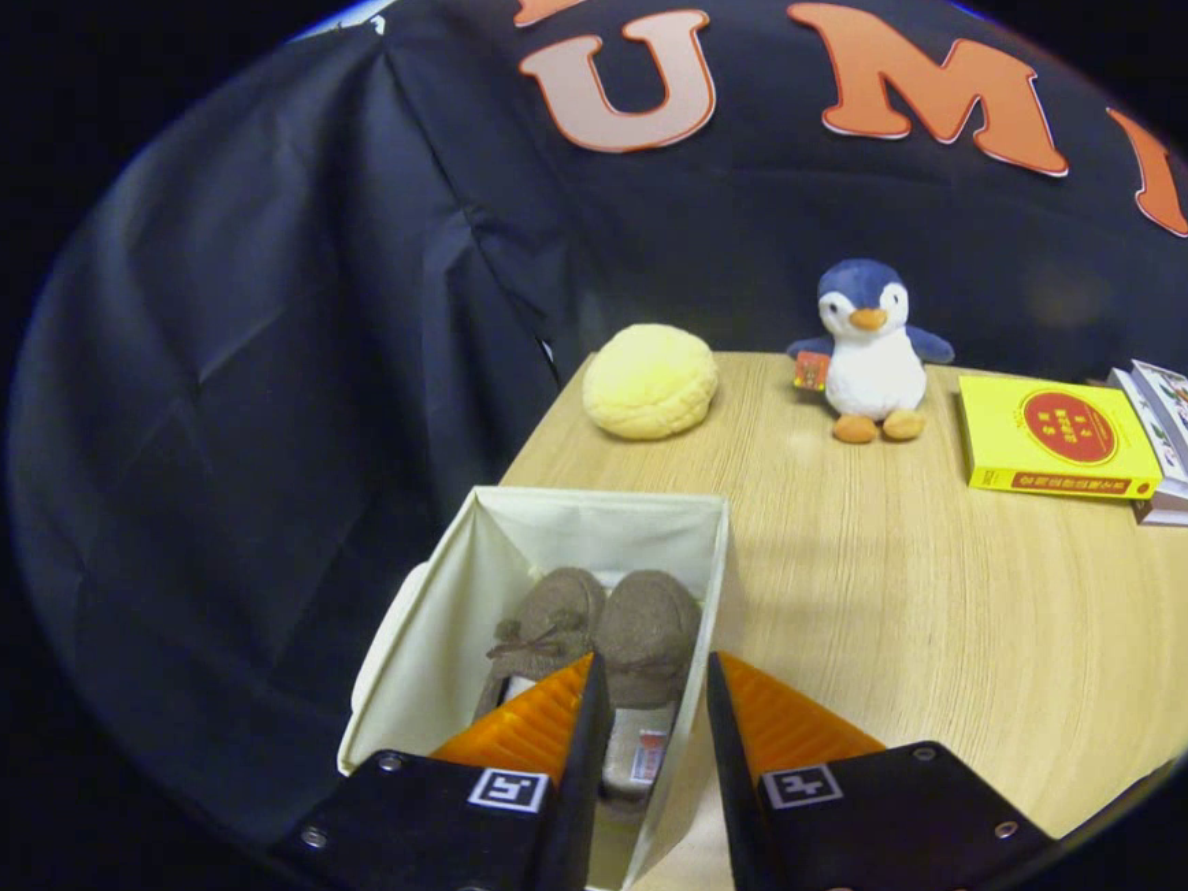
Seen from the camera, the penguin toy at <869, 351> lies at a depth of 42.5 cm.
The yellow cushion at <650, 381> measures 15.5 cm across.
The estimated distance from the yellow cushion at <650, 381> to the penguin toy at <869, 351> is 24.2 cm.
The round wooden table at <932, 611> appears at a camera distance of 32.5 cm.
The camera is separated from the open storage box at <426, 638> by 25.0 cm.
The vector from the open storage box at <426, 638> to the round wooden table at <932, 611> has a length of 40.0 cm.
